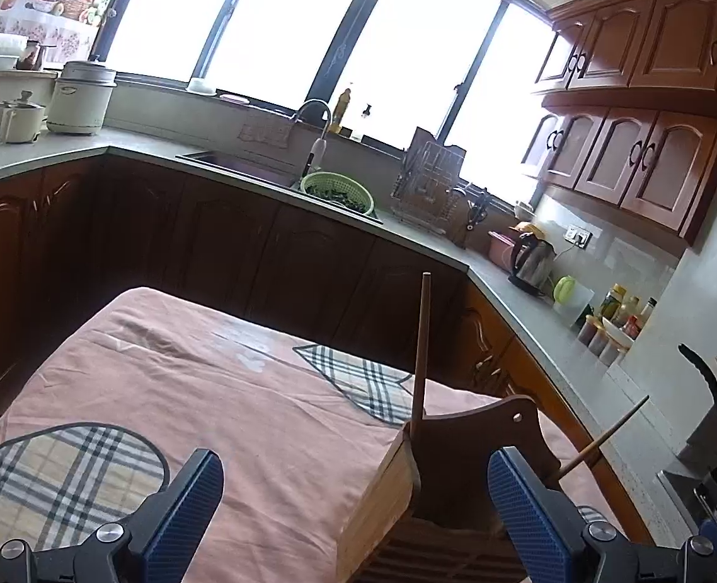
### Can you tell how far the spot at <470, 218> is from the camera?
72.3 in

### Is the spot at <104, 259> more in the foreground than the spot at <620, 178>? (yes/no)
No

### depth of the spot at <246, 535>
10.0 in

